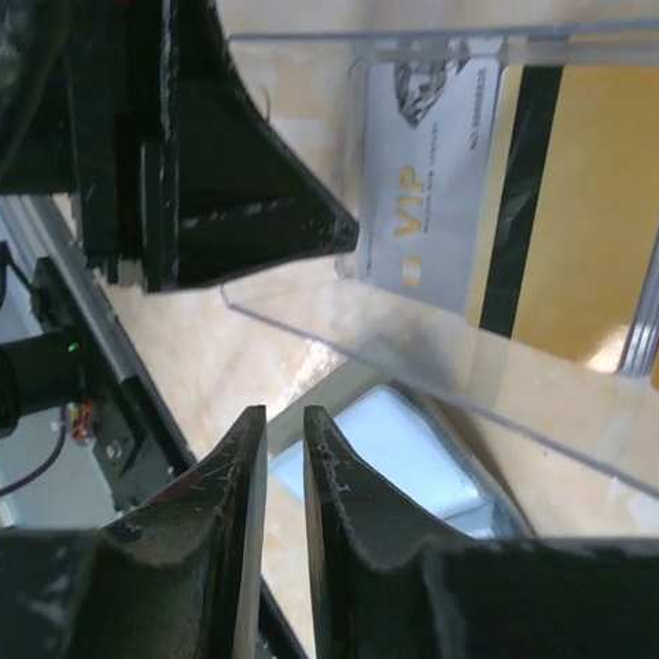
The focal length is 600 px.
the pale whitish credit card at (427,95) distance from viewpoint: 22 centimetres.
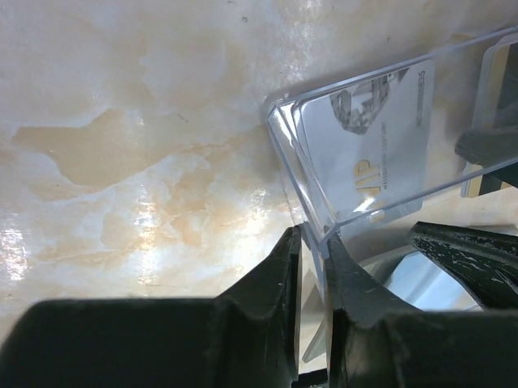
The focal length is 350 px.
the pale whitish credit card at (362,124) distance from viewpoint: 14 centimetres.
